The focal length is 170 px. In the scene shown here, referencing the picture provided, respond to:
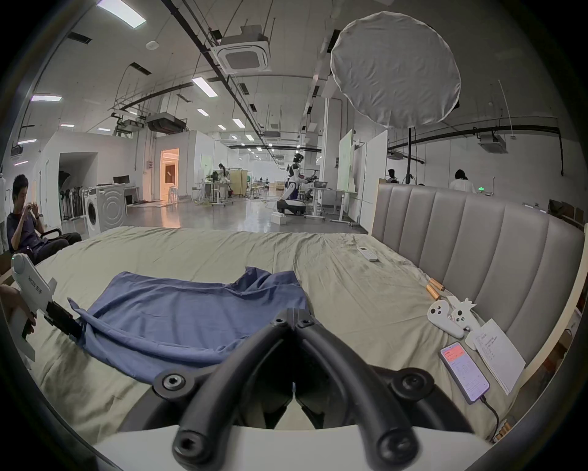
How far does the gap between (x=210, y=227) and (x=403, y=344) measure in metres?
3.236

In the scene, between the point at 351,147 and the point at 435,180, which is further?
the point at 435,180

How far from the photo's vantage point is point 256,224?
10.997ft

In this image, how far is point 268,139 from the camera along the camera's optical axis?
22.760 ft

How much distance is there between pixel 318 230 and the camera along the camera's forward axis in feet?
10.220

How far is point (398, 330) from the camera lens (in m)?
0.322

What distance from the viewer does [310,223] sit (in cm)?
357.1

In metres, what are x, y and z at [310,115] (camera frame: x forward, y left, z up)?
(6.127, -0.672, 5.005)

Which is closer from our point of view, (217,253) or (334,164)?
(217,253)

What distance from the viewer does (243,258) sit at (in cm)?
66.1

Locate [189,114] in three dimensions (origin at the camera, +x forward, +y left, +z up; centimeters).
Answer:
(535.3, 446.5, 516.8)

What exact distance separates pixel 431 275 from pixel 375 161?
8.900ft

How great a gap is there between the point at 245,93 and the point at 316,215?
19.960 ft

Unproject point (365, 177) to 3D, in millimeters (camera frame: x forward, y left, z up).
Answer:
(3180, -1421, 1166)

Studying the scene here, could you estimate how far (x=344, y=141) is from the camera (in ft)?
12.796

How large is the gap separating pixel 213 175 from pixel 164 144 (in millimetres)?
3175

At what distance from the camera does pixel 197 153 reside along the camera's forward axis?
5.844m

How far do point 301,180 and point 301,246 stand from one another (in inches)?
136.10

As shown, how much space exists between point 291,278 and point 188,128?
27.221ft

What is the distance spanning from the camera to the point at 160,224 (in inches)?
117.28

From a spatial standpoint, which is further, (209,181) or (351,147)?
(209,181)

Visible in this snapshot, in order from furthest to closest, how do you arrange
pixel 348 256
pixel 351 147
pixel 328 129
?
pixel 328 129 → pixel 351 147 → pixel 348 256

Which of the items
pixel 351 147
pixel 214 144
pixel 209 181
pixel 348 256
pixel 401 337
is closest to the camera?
pixel 401 337
